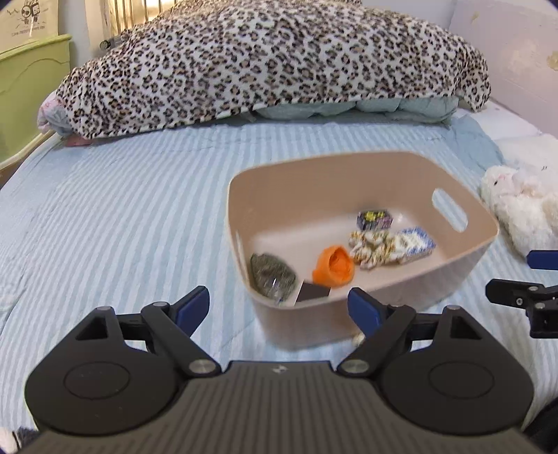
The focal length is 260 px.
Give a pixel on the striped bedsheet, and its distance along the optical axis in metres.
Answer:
(122, 217), 0.394 metres

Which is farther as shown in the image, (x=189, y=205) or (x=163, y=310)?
(x=189, y=205)

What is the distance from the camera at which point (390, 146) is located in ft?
1.880

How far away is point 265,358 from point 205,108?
60.3 cm

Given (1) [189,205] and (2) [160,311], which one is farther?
(1) [189,205]

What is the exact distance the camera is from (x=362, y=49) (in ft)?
1.728

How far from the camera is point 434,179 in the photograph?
1.066ft

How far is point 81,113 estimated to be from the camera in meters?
0.543

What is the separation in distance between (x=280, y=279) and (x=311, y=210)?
118mm

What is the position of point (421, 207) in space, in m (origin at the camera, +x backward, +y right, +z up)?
(-0.362, 0.218, 0.031)

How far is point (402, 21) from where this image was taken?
1.655 ft

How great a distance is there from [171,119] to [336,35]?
0.490m

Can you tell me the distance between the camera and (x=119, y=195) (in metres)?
0.437

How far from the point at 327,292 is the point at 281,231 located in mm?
123

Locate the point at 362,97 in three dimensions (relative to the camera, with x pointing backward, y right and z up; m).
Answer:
(-0.617, 0.222, 0.350)

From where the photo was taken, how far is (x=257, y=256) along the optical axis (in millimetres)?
327

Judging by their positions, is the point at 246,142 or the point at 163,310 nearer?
the point at 163,310

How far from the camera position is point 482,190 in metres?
0.423
